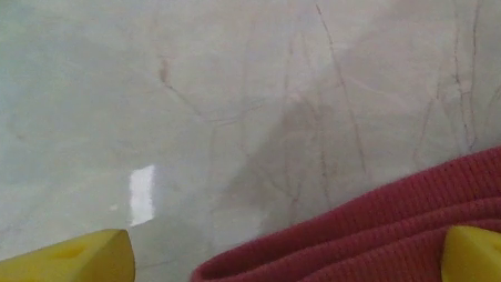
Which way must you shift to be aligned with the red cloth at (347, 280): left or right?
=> right
